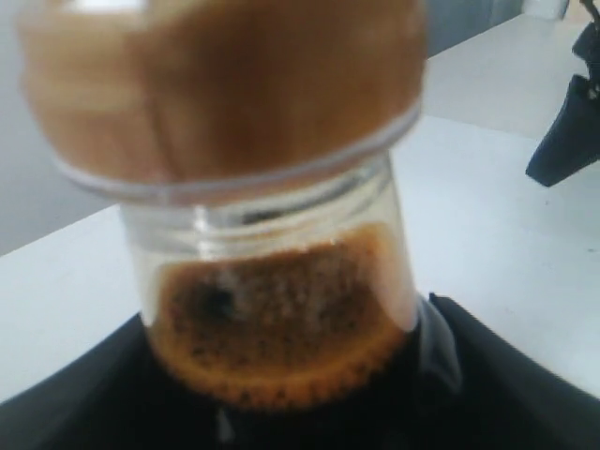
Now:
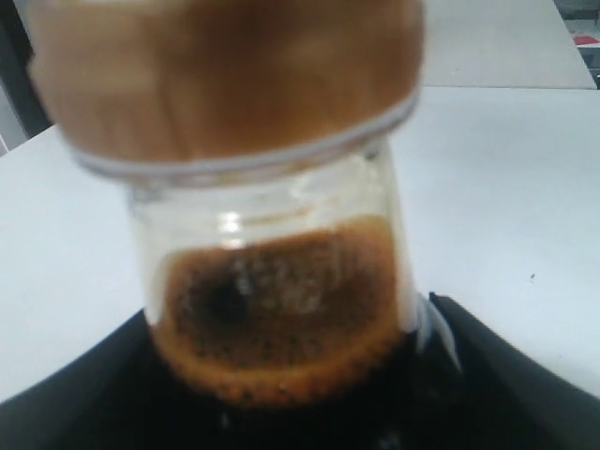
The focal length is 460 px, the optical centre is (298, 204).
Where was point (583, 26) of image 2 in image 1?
out of view
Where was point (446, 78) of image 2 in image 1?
out of view
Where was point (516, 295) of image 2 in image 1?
out of view
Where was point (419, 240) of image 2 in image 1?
out of view
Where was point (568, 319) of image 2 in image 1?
out of view
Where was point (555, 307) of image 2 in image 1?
out of view
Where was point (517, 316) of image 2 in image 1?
out of view
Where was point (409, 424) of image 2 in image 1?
on the gripper
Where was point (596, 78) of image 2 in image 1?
out of view
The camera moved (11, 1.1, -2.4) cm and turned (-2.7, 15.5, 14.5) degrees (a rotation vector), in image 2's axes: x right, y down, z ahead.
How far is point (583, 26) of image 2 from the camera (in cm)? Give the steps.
Match in image 1: out of view, so can't triangulate
Depth by eye ~ 207.2 cm
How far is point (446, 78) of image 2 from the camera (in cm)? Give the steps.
Match in image 1: out of view, so can't triangulate
Depth by eye ~ 63.1 cm
